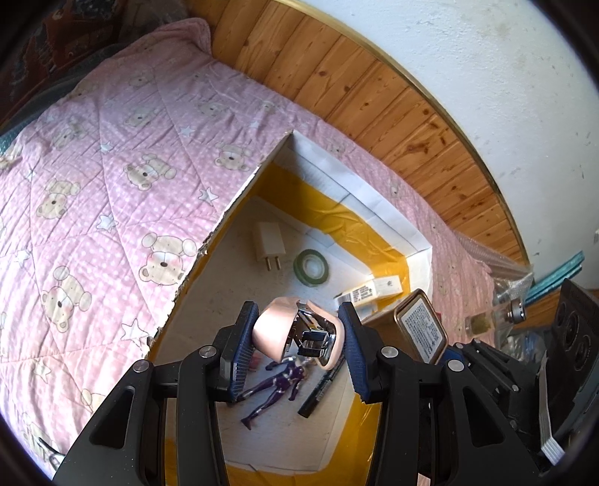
true width of the white plug adapter at (269, 245):
33mm.
the white plug adapter at (269, 245) length:
52mm.
the black marker pen at (324, 389) or the green tape roll at (312, 268) farther away:
The green tape roll.
